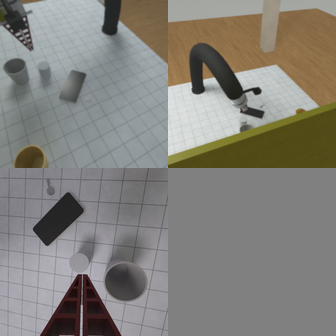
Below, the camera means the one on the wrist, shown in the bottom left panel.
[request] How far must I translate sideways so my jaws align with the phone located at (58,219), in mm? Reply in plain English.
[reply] Measured sideways from the fingers, the position of the phone located at (58,219) is 66 mm to the left.
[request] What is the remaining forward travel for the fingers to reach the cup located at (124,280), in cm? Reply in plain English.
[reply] The fingertips would come level with the cup located at (124,280) after a forward move of 8.2 cm.
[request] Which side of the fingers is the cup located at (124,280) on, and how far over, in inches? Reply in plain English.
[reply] The left/right gap between the gripper fingers and the cup located at (124,280) measures 4.0 in to the right.
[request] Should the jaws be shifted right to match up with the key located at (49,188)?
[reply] No.
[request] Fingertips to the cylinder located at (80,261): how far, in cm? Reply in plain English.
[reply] Distance from the claw tips to the cylinder located at (80,261) is estimated at 8.7 cm.
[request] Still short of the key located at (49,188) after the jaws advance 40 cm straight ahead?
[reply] No.
